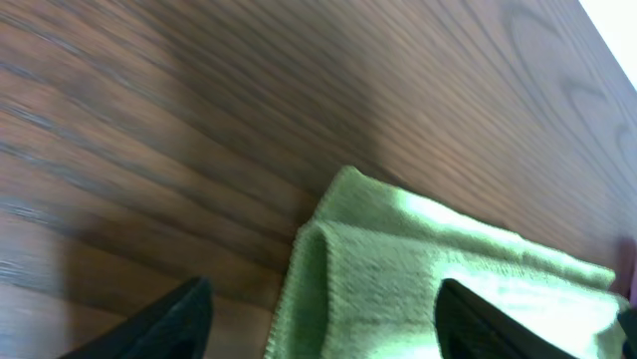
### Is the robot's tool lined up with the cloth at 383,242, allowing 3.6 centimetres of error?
Yes.

